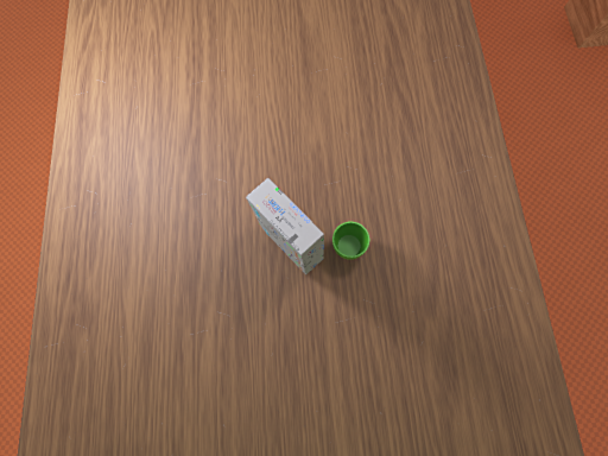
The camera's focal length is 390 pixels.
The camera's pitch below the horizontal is 74 degrees.
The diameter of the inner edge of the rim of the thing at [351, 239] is 2.4 in.
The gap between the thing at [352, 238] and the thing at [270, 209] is 0.8 in.
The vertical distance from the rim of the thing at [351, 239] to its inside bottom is 2.0 in.
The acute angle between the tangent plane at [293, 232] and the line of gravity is 90 degrees.
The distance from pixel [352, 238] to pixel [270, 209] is 8.7 in.
